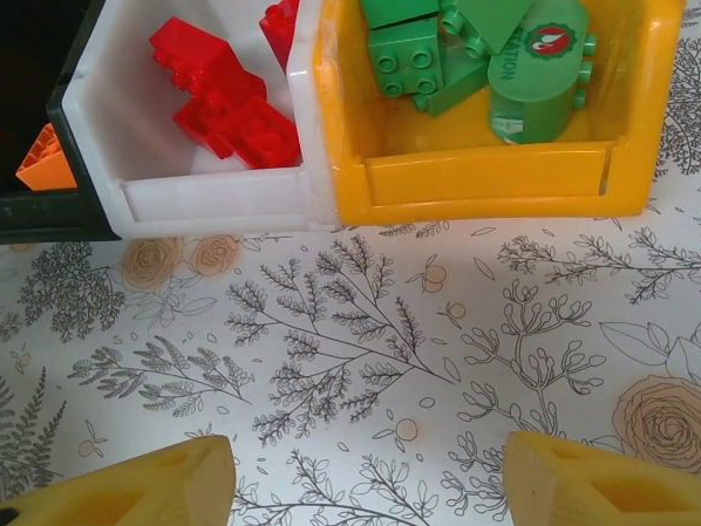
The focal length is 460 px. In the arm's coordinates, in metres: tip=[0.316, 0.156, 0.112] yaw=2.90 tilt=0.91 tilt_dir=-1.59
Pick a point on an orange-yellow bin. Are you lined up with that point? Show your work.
Orange-yellow bin: pixel (489, 176)
Going straight down, the gripper lands at: (435, 474)
Offset right in the picture ≈ 0.035 m
Offset up in the picture ≈ 0.103 m
Picture right, in the arm's axes = (cos(yaw), sin(yaw)) = (cos(2.90), sin(2.90)) = (-0.971, 0.239)
Picture up, in the arm's axes = (-sin(yaw), cos(yaw)) = (-0.239, -0.971)
Move = offset right × picture right + offset up × picture up = 0.035 × (-0.971, 0.239) + 0.103 × (-0.239, -0.971) = (-0.059, -0.092) m
New position = tip + move = (0.316, 0.156) + (-0.059, -0.092) = (0.257, 0.064) m
Distance to move = √((-0.059)² + (-0.092)²) = 0.109 m
Lined up (within 0.02 m)? 0.109 ≥ 0.02, so no
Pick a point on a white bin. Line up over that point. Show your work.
White bin: pixel (209, 199)
Going straight down, the gripper lands at: (435, 474)
Offset right in the picture ≈ -0.088 m
Offset up in the picture ≈ 0.117 m
Picture right, in the arm's axes = (cos(yaw), sin(yaw)) = (cos(2.90), sin(2.90)) = (-0.971, 0.239)
Picture up, in the arm's axes = (-sin(yaw), cos(yaw)) = (-0.239, -0.971)
Move = offset right × picture right + offset up × picture up = -0.088 × (-0.971, 0.239) + 0.117 × (-0.239, -0.971) = (0.057, -0.135) m
New position = tip + move = (0.316, 0.156) + (0.057, -0.135) = (0.373, 0.021) m
Distance to move = √(0.057² + (-0.135)²) = 0.147 m
Lined up to begin with (within 0.02 m)? 0.147 ≥ 0.02, so no
